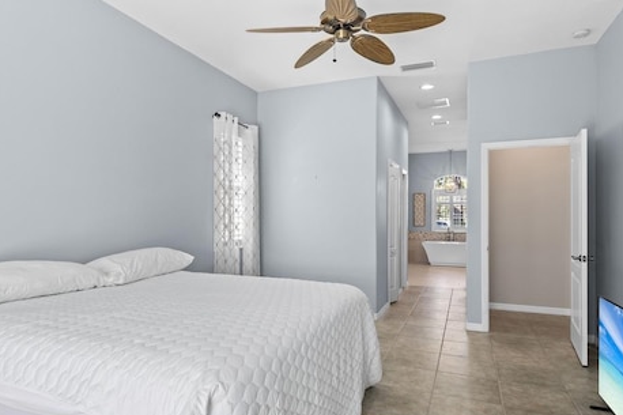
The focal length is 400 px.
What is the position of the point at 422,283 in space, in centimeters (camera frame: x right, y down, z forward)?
(198, 138, 735)

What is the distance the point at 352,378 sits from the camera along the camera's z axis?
7.64ft

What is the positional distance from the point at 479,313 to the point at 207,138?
348cm

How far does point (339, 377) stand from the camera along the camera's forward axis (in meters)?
2.14

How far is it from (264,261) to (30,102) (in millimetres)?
3289

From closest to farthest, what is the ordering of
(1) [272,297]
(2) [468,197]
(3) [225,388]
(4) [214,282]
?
1. (3) [225,388]
2. (1) [272,297]
3. (4) [214,282]
4. (2) [468,197]

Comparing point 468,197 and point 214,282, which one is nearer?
point 214,282

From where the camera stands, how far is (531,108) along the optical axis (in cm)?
431

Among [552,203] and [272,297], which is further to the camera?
[552,203]

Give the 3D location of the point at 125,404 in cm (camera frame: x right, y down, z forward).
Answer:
(-63, 66, 131)

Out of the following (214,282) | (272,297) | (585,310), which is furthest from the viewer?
(585,310)

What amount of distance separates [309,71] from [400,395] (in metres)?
3.45

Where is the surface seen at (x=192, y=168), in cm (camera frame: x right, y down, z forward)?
(-121, -40, 400)

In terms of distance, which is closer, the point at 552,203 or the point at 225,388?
the point at 225,388

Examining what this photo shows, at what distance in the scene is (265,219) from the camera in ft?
17.2

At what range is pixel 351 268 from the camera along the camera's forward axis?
15.9ft

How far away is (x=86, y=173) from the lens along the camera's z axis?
287 centimetres

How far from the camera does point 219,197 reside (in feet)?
14.4

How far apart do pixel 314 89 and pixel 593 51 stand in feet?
9.41

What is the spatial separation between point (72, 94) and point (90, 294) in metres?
1.45

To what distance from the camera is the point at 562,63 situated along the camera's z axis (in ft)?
13.8

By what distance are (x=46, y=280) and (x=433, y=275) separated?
732cm

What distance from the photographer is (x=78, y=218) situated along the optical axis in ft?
9.16
